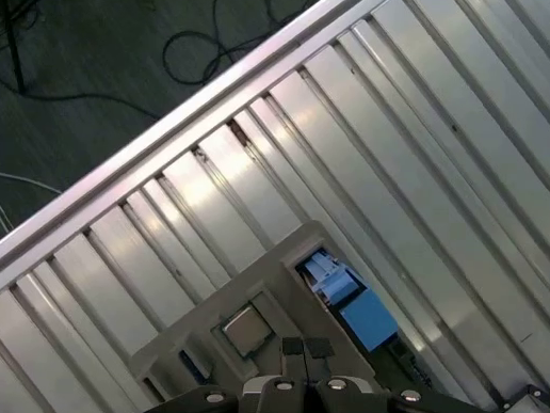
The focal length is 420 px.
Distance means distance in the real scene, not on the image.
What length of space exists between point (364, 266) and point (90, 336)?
25.0 centimetres

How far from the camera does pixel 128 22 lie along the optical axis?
1.198 meters

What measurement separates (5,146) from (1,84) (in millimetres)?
178

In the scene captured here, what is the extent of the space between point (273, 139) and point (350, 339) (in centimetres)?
20.7

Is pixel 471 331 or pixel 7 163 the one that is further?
pixel 7 163

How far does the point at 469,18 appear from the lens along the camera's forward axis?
39.0 cm

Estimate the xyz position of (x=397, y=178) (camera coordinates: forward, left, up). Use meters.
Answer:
(0.384, -0.111, 0.025)

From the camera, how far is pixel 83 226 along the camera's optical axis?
374 mm

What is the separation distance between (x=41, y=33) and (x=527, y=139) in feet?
4.214

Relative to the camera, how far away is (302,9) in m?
1.222

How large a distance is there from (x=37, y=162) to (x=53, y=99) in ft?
0.605

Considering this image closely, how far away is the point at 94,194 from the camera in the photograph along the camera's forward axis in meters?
0.377

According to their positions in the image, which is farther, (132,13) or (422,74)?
(132,13)

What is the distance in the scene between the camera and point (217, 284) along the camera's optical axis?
377 mm

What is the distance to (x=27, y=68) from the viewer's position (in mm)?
1187

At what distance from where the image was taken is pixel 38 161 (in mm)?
1186

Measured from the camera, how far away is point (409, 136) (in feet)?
1.272

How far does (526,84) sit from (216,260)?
1.084 ft

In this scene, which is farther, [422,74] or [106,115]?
[106,115]

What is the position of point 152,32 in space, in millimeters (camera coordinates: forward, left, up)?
(1201, 352, 501)

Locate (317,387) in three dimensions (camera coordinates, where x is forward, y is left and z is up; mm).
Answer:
(119, -12, -51)
